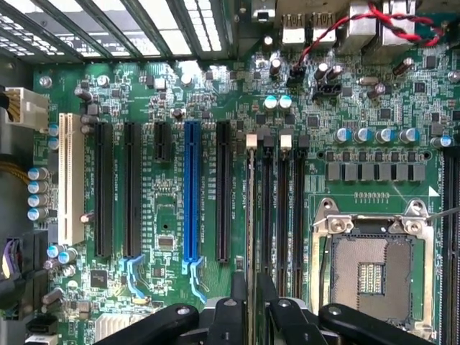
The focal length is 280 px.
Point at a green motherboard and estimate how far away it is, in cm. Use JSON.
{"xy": [300, 172], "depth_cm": 18.4}
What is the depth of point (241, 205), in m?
0.188
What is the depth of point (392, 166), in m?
0.177
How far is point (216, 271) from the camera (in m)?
0.191
